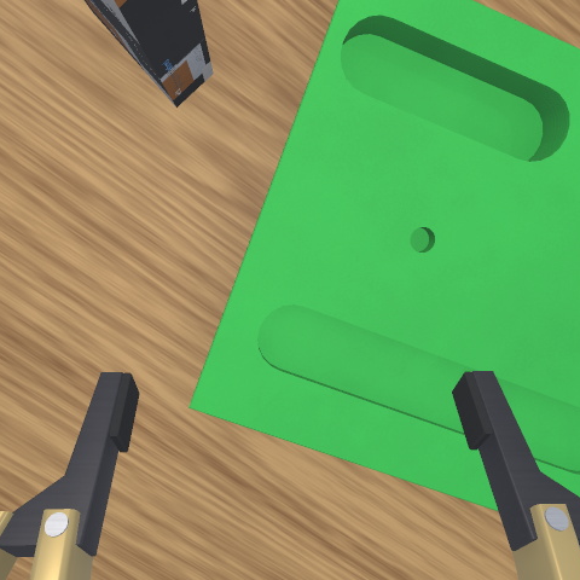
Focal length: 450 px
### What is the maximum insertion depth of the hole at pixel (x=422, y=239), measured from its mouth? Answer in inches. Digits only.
0.2

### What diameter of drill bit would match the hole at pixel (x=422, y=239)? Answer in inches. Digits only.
0.4

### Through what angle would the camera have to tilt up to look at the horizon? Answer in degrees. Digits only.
81

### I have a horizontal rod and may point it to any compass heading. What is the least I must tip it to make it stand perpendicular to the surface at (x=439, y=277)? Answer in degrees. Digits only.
90

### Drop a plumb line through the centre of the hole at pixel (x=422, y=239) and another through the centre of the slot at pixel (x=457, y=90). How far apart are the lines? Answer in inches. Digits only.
2.1

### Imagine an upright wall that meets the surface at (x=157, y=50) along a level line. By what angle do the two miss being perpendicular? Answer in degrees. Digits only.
90

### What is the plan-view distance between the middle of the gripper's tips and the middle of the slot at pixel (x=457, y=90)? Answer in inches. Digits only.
4.2

